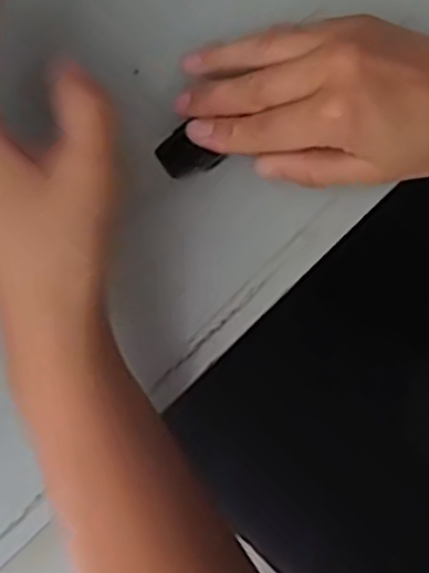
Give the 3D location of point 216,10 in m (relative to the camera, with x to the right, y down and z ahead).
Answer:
(0.000, -0.144, 0.359)

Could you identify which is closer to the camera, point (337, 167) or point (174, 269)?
point (337, 167)

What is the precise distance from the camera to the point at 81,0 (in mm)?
370

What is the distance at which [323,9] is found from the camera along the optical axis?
1.145 feet

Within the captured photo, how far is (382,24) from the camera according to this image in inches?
12.11

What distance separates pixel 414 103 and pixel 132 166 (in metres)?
0.149

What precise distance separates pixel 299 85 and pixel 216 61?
0.171ft

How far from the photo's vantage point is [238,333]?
0.359 meters

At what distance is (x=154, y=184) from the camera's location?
0.364 m

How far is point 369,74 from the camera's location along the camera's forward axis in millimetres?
282

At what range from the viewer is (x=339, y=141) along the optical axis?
0.292 metres

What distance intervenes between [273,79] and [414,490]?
10.63 inches

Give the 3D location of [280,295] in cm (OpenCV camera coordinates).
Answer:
(3.3, 0.3, 35.5)

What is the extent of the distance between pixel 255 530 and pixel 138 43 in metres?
0.303

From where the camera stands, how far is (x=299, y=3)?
35.2 cm

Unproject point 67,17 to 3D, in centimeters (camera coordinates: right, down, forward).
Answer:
(-7.7, -14.1, 37.0)

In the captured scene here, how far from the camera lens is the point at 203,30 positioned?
361 mm

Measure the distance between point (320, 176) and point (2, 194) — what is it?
13.3 cm

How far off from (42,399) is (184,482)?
68 millimetres
